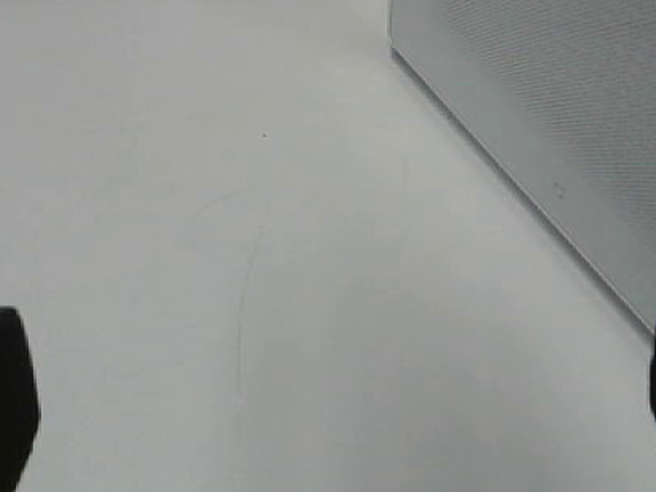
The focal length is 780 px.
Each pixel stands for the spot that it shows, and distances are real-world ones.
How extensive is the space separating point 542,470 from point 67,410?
0.230m

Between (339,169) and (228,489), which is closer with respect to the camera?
(228,489)

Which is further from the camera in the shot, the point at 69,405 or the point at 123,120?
the point at 123,120

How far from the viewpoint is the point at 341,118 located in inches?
20.82

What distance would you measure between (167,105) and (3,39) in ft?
0.511

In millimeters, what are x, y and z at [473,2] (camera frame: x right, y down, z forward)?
(85, -142, 447)

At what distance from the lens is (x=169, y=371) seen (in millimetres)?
412

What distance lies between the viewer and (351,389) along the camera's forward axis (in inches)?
15.86

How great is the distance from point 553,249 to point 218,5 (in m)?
0.332

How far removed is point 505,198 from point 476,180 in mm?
21

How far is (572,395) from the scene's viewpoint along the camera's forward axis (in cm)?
39.9

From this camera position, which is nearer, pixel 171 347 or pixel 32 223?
pixel 171 347

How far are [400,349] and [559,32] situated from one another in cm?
18.2

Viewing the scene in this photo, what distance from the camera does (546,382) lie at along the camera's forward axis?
15.87 inches

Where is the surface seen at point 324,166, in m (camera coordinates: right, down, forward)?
(-0.003, -0.051, 0.500)

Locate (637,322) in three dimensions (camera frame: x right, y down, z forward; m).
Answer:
(0.166, 0.040, 0.424)

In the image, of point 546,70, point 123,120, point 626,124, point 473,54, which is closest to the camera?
point 626,124

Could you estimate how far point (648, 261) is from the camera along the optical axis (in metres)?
0.392

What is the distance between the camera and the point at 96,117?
0.534 metres

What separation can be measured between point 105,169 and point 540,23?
280mm

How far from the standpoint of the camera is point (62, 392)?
0.406 metres

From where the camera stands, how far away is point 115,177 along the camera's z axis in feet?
1.634

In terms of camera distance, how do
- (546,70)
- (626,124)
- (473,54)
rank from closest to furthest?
(626,124) → (546,70) → (473,54)
